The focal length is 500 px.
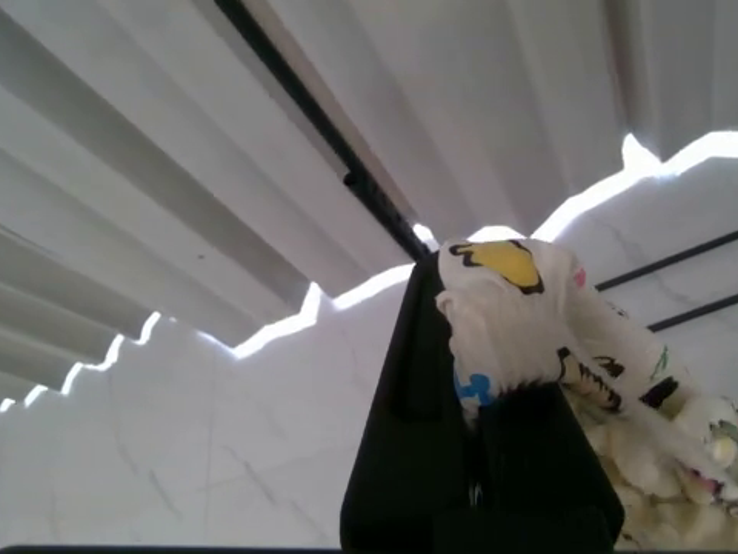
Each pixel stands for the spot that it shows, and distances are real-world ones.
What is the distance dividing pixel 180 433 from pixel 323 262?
70.1cm

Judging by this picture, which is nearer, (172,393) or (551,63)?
(551,63)

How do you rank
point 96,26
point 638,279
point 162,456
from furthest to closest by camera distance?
point 162,456, point 638,279, point 96,26

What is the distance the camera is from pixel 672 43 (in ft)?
3.26

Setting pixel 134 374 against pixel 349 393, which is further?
pixel 134 374

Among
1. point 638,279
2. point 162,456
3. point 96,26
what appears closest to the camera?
point 96,26

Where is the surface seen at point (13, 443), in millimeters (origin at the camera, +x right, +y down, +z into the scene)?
(-1295, 611, 1921)

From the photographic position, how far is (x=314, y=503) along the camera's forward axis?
4.223ft

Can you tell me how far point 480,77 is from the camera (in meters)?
1.05

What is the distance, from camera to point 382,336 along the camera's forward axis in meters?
1.41

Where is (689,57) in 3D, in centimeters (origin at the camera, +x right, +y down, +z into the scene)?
(68.8, -47.2, 102.4)

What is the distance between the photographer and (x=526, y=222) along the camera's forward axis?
53.96 inches

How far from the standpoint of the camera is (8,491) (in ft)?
5.93

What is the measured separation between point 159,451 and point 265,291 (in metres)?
0.60

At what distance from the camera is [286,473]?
136.3cm

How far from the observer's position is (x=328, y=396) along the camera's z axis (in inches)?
55.79

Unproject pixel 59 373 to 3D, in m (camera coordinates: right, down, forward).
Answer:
(-1.142, 0.357, 1.935)

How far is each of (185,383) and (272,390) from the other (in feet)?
1.15

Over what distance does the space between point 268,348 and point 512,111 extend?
39.02 inches

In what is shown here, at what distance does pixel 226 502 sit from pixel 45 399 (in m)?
0.99

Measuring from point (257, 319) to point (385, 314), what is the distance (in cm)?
43.6

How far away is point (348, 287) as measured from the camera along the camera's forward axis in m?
1.54

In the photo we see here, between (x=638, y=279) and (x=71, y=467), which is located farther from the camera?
(x=71, y=467)
